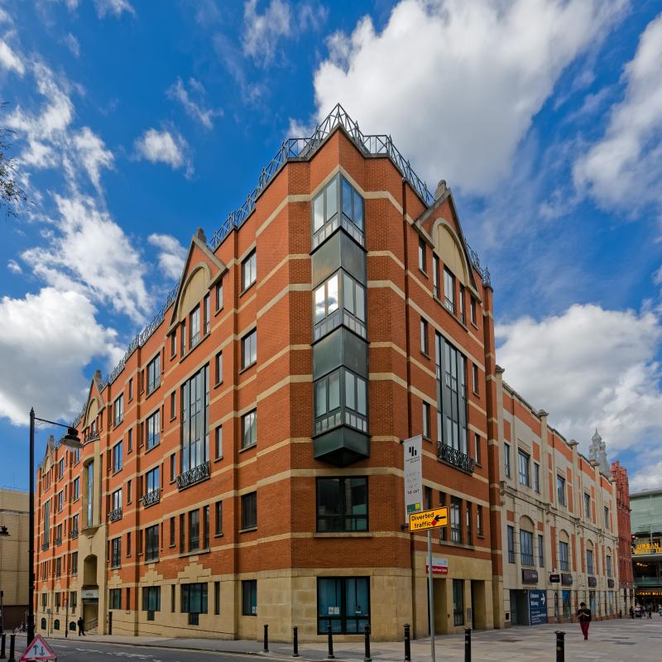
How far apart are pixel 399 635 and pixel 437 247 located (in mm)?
17780

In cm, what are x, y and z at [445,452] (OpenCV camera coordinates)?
(507, 537, 3356)

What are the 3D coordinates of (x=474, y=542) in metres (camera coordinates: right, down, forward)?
(6.90, 10.16, 36.44)

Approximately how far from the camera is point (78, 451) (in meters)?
68.9

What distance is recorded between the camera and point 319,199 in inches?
1202

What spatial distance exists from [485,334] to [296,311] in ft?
55.3

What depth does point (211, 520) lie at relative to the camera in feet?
119

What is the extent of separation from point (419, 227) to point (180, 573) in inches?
860

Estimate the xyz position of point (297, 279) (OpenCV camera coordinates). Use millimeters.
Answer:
(-1343, -2072, 30375)

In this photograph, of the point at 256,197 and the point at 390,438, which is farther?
the point at 256,197

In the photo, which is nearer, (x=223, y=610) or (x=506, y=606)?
(x=223, y=610)

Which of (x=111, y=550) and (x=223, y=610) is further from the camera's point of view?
(x=111, y=550)

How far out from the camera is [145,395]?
51406 millimetres

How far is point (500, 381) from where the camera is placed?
1702 inches

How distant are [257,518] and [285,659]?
917 centimetres

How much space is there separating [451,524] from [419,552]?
5.25 metres

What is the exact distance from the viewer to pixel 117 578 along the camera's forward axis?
52531 millimetres

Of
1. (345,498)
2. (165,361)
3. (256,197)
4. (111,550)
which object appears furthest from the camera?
(111,550)

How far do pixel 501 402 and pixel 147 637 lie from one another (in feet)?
77.8

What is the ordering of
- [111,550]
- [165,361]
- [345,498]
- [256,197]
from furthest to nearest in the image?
[111,550] → [165,361] → [256,197] → [345,498]

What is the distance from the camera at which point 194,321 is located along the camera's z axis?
139 feet

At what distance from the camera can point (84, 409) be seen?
2810 inches

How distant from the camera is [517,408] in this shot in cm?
4653
